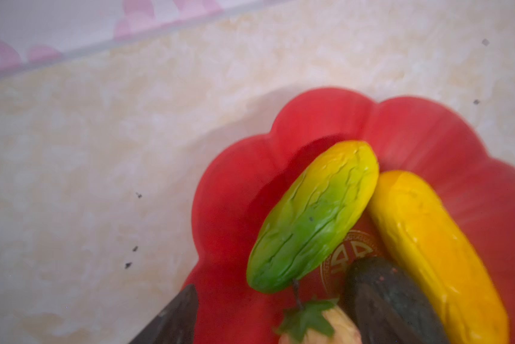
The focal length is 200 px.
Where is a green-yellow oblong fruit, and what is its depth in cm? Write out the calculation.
Position in the image: (317, 211)
Endpoints: (255, 289), (369, 146)
Span in pixels = √((369 - 255)² + (289 - 146)²) = 183 px
True span ≈ 11.8 cm
Depth = focal length · true span / span in pixels = 200 · 11.8 / 183 = 12.9 cm
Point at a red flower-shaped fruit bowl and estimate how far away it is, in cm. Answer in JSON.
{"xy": [421, 139], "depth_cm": 15.9}
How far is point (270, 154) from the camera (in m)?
0.144
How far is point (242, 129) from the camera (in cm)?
19.4
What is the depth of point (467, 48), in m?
0.242
